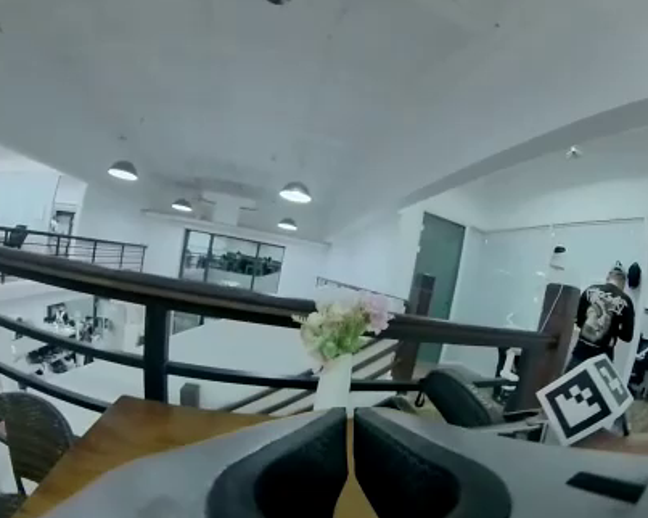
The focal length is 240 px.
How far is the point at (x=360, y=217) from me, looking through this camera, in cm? Around 419.7 centimeters.
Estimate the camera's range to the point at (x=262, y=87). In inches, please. Its depth is about 119.8 inches.
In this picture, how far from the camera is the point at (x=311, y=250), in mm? Roughly 7411 millimeters.
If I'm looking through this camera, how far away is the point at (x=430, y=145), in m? I'd estimate 2.289 meters.
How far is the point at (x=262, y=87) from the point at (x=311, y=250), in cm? 487.2 centimeters or so.
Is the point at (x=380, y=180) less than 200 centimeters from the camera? No
